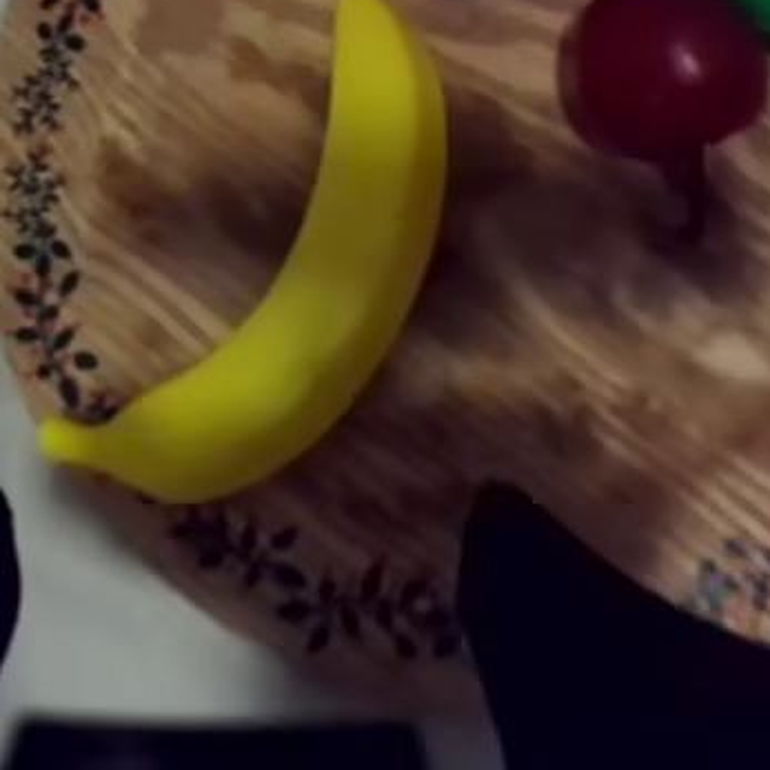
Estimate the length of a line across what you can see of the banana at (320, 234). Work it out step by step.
Physical span ≈ 12.6 cm
Edge pixels: (143, 491), (434, 71)
Span in pixels = √((434 - 143)² + (491 - 71)²) = 511 px
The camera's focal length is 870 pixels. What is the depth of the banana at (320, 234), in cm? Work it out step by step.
Depth = focal length × physical span / span in pixels = 870 × 12.6 / 511 = 21.5 cm
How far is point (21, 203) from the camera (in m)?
0.245
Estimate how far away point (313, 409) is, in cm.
19.8
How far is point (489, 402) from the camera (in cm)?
21.6
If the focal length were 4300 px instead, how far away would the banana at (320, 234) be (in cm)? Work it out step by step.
Depth = focal length × physical span / span in pixels = 4300 × 12.6 / 511 = 106.0 cm
